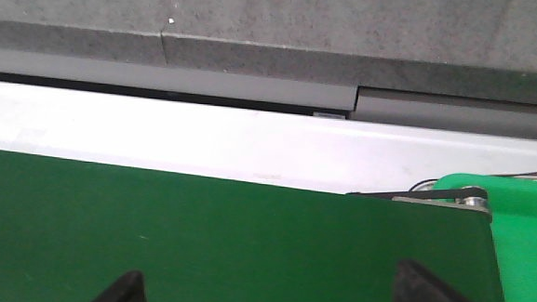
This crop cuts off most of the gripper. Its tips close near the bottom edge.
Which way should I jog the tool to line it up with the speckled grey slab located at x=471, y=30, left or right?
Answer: right
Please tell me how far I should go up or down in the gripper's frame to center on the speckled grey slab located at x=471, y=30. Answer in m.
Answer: up by 0.046
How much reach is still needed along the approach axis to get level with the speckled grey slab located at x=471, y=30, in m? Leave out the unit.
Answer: 0.388
